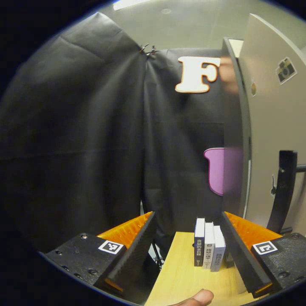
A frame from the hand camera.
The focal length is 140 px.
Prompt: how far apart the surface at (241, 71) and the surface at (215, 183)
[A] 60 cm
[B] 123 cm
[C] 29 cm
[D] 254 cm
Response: A

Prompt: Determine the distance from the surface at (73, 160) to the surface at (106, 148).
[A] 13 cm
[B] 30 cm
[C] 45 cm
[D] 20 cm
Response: A

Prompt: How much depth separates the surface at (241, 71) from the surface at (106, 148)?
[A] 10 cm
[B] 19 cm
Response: B

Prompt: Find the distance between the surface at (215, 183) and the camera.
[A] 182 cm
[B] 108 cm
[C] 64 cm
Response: C

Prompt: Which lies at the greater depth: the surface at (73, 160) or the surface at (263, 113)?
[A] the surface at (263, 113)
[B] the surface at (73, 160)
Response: B

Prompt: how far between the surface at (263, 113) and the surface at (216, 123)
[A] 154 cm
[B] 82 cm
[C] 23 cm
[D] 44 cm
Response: D

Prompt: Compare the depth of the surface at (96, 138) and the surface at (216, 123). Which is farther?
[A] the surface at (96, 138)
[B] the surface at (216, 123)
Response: B

